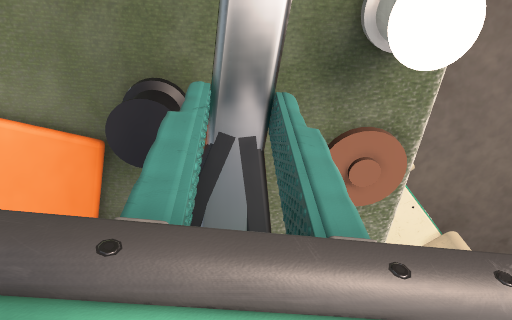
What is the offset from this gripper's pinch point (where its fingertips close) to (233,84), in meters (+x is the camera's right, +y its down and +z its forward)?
(-0.003, -0.011, -0.011)

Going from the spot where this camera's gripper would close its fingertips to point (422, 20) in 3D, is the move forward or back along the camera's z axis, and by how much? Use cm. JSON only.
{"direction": "forward", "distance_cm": 8.1}

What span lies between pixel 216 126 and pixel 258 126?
2.3 cm

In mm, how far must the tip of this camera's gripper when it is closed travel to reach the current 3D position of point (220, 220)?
77

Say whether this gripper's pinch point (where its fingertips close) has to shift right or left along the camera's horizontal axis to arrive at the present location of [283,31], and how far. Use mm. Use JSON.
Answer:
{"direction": "right", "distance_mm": 22}

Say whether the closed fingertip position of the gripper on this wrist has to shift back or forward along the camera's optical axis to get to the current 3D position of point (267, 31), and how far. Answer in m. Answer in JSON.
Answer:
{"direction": "back", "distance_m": 0.024}

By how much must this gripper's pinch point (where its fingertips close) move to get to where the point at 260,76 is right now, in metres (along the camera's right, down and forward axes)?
(0.011, -0.014, -0.013)

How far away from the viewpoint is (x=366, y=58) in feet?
1.221

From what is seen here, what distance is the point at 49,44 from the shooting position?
353mm

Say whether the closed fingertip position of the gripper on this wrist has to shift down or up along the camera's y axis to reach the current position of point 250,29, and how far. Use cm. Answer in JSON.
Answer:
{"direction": "up", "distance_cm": 3.5}

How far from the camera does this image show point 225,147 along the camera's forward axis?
213 mm

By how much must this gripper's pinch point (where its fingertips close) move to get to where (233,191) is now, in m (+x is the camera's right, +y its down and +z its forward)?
(-0.005, 0.048, 0.022)

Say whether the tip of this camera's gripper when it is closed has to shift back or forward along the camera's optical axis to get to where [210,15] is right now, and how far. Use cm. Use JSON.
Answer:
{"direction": "forward", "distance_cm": 14.0}

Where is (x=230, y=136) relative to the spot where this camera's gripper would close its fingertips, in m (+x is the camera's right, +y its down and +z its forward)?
(-0.006, 0.016, 0.003)

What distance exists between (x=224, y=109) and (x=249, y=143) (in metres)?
0.025

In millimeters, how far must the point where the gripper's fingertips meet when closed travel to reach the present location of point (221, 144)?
24

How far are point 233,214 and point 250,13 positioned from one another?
0.121m

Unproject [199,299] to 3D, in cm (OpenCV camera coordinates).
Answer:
(-1.0, 2.4, 6.3)

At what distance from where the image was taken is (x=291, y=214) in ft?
0.418

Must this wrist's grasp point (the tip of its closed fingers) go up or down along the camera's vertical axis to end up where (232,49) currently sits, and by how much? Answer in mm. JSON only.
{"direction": "up", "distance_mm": 26}
